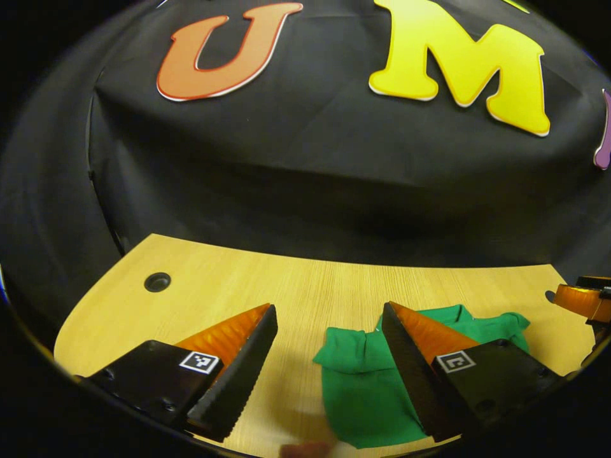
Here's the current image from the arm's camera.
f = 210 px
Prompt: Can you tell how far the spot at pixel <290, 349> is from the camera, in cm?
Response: 20.5 centimetres

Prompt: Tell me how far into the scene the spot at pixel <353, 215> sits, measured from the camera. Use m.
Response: 0.283 metres

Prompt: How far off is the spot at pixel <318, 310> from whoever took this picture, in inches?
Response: 10.1 inches

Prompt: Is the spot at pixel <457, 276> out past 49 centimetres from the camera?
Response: No

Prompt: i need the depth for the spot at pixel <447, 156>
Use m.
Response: 0.203 metres

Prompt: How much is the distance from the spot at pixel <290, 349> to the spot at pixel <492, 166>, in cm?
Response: 39.4 centimetres

